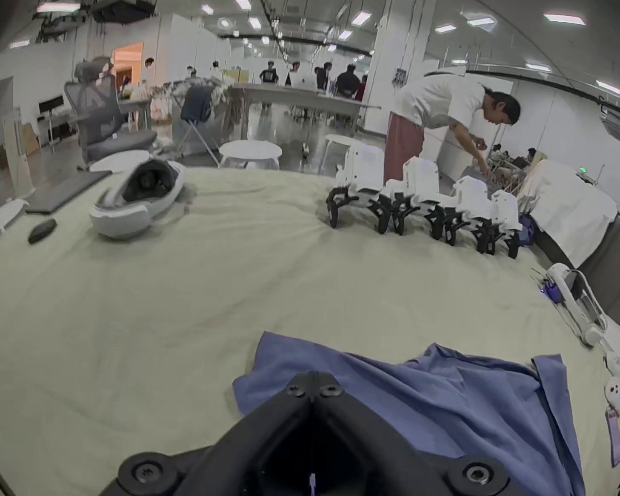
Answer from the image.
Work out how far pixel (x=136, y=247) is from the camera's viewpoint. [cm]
37.9 cm
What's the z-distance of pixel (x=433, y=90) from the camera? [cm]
104.2 cm
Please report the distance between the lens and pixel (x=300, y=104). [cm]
178.4 cm
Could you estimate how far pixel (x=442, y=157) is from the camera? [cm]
333.3 cm
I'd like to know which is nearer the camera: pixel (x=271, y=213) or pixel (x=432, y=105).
Pixel (x=271, y=213)
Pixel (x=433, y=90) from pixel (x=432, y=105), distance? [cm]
9.8 cm
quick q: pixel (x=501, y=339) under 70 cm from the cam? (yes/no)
Yes
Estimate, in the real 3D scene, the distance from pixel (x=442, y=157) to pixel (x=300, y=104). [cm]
269.3 cm
